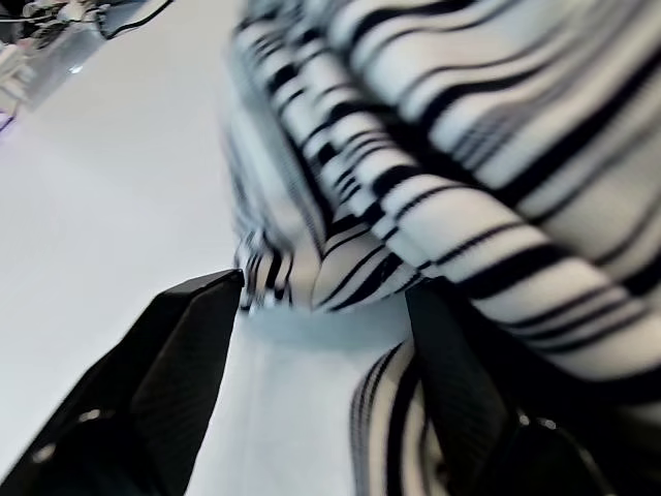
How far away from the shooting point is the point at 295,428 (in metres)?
0.10

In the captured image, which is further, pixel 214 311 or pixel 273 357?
pixel 273 357

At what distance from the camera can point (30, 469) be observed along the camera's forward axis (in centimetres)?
4.3

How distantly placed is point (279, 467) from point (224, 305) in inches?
2.12

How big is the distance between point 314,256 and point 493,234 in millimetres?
54

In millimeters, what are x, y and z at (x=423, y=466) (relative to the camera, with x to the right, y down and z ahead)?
(23, 50, 79)

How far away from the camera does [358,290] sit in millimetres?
96

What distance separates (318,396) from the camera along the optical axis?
0.10 m

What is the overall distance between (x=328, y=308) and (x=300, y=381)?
26mm

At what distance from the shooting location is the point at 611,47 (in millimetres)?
68

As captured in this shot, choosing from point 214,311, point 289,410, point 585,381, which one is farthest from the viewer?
point 289,410

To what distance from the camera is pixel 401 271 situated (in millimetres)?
87

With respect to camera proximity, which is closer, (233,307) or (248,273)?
(233,307)

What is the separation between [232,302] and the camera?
0.291 feet

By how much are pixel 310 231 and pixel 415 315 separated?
0.04 m

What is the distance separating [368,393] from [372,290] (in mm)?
30

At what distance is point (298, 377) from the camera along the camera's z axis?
10.3cm

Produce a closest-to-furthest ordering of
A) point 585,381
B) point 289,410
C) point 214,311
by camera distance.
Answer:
point 585,381
point 214,311
point 289,410

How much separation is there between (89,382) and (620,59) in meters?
0.13

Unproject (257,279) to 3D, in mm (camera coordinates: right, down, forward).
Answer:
(-27, 5, 111)

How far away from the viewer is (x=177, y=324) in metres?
0.06

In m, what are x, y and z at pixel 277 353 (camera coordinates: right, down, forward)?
(-0.019, 0.031, 0.108)
